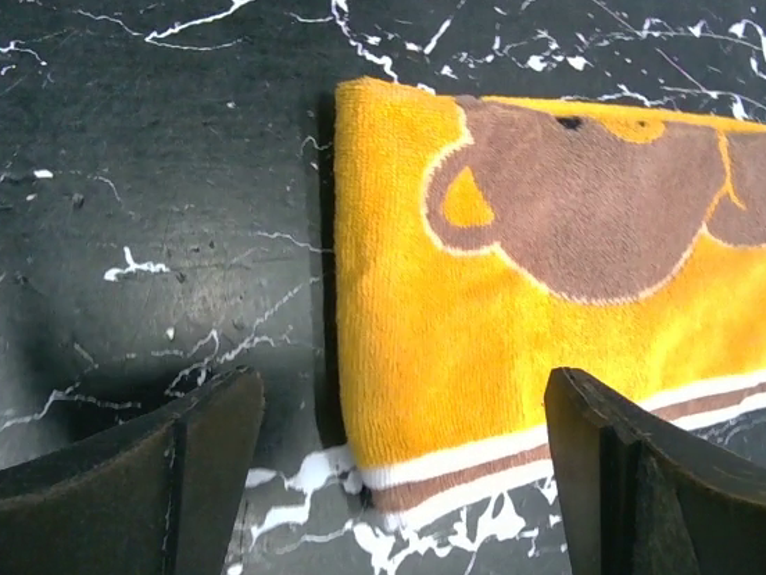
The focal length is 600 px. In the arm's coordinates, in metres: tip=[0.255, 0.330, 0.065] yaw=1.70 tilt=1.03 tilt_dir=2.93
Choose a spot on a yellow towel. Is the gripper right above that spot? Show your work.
Yellow towel: at (571, 234)
Spot straight below the gripper: (346, 373)
Offset right in the image ≈ 0.086 m
Offset up in the image ≈ 0.049 m
Image right, in the arm's axes = (cos(yaw), sin(yaw)) = (cos(1.70), sin(1.70)) = (-0.129, 0.992)
Image up, in the arm's axes = (-sin(yaw), cos(yaw)) = (-0.992, -0.129)
Move = offset right × image right + offset up × image up = 0.086 × (-0.129, 0.992) + 0.049 × (-0.992, -0.129) = (-0.060, 0.079) m
Goal = tip + move = (0.255, 0.330) + (-0.060, 0.079) = (0.195, 0.409) m
Distance to move = √((-0.060)² + 0.079²) = 0.099 m
Lined up (within 0.02 m)? 0.099 ≥ 0.02, so no
